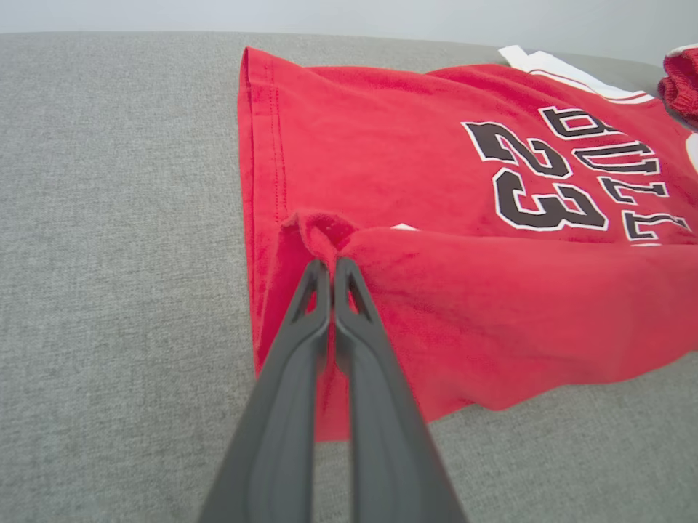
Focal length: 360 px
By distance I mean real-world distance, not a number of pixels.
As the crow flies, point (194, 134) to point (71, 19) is 31.5 centimeters.
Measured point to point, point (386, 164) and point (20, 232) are 17.8 centimeters apart.
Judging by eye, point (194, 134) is 19.2 centimeters from the camera.
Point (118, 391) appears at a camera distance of 11.7 centimeters.
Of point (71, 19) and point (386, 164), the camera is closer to point (386, 164).
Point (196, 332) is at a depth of 13.3 centimeters.
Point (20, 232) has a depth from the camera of 13.7 centimeters.
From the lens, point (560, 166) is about 23.9 centimeters away.
